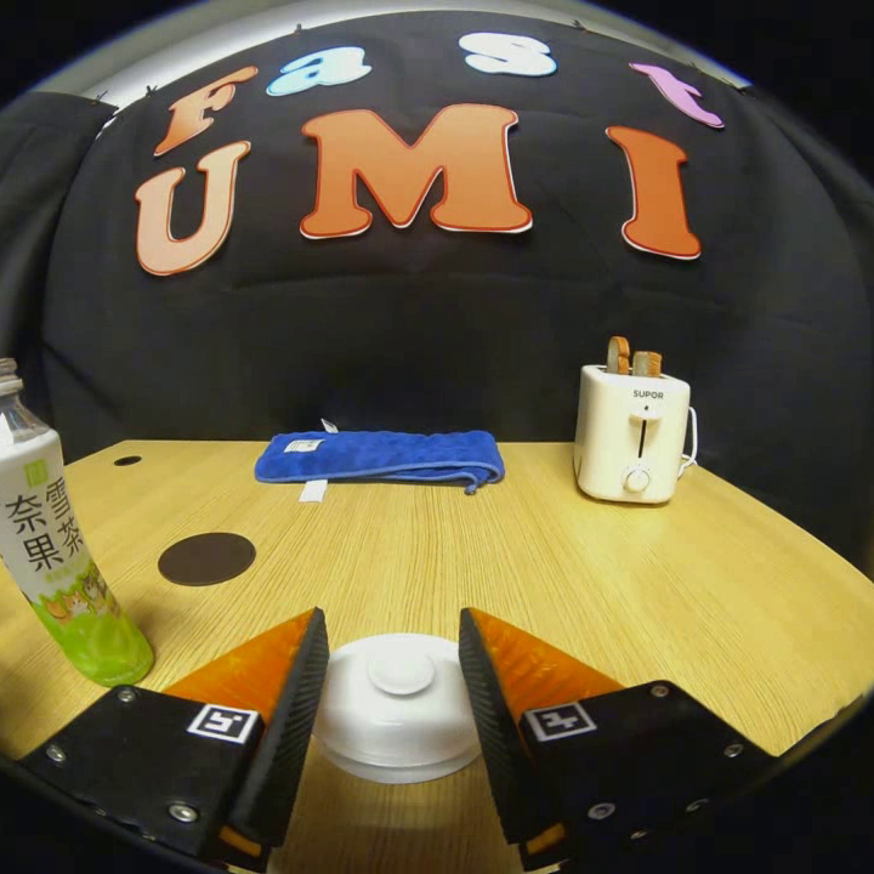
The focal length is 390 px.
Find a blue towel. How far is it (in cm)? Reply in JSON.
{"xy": [306, 457], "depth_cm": 60.5}
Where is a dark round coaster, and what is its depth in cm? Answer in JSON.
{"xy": [204, 560], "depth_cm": 33.4}
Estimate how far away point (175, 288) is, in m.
0.663
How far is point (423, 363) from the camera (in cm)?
68.2
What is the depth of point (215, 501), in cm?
48.6
